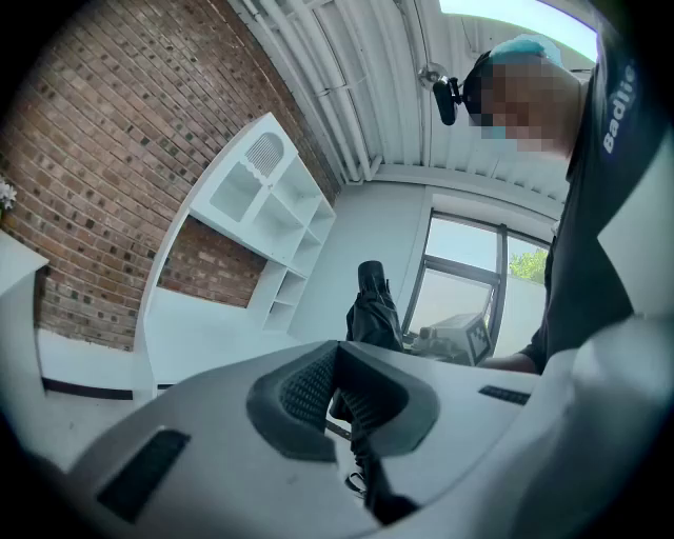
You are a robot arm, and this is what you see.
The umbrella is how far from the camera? 17 centimeters
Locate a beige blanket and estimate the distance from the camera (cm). This photo doesn't show any beige blanket.
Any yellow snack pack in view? no
